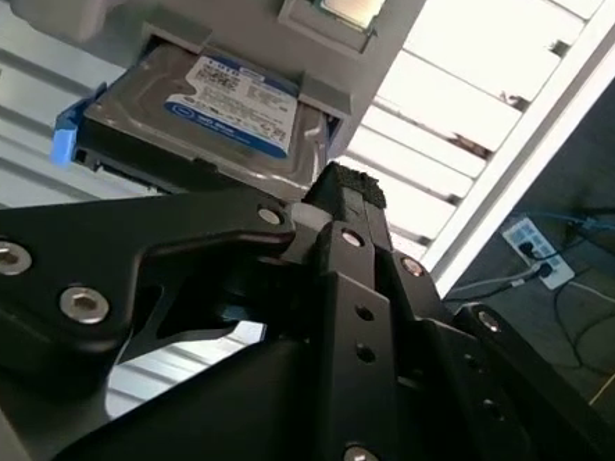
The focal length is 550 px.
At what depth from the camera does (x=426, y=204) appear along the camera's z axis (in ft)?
1.317

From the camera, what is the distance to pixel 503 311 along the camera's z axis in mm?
1507

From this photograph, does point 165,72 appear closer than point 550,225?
Yes

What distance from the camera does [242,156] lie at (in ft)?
0.771

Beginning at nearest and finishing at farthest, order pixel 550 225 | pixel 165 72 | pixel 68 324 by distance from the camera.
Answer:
pixel 68 324 → pixel 165 72 → pixel 550 225

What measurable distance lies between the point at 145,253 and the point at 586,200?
1.422m

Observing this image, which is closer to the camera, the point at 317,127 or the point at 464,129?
the point at 317,127

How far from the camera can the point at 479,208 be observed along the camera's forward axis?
402 millimetres

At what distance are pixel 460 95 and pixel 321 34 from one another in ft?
0.333

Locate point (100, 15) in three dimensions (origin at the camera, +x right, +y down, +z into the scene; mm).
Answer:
(-78, -81, 206)

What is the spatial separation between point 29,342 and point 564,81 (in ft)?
1.180

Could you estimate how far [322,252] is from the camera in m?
0.116

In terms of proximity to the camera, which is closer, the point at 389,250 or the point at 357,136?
the point at 389,250

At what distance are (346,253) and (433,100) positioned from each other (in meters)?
0.268

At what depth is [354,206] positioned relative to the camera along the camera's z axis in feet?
0.495

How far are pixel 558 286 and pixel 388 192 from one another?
1214 mm

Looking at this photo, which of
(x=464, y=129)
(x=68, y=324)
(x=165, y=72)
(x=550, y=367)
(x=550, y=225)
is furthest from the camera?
(x=550, y=225)

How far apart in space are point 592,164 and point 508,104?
106.1 centimetres

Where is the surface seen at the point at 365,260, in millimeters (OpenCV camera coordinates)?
(13, 7, 120)

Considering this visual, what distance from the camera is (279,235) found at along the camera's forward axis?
113mm

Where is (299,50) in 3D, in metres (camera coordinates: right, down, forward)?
(-0.005, -0.110, 0.336)

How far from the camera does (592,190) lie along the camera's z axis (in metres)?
1.307

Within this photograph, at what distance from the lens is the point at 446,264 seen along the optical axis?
429 millimetres
